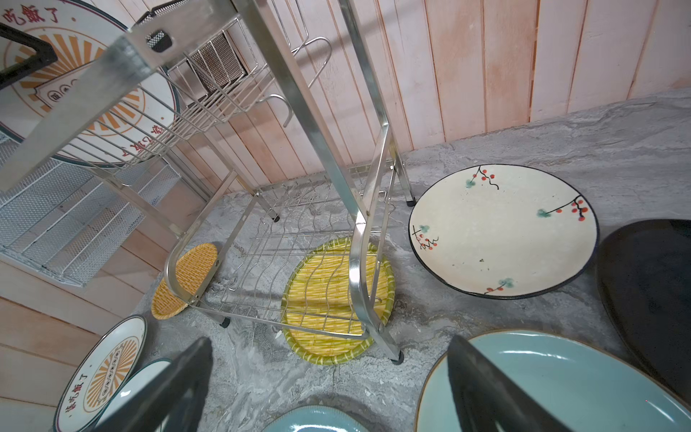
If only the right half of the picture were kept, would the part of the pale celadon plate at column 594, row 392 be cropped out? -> no
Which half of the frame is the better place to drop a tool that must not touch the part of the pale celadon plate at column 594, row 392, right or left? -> left
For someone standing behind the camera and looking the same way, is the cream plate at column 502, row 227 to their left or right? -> right
